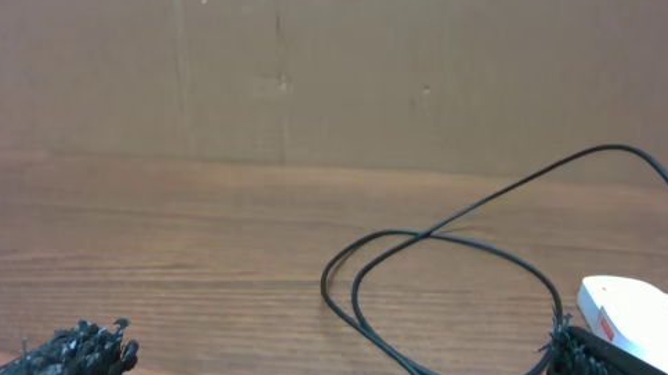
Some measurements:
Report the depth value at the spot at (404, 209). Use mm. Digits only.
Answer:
530
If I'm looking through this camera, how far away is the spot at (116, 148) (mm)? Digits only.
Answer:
682
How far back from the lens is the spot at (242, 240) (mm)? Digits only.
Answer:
476
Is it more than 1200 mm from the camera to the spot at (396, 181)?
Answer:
no
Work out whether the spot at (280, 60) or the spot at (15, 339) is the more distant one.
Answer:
spot at (280, 60)
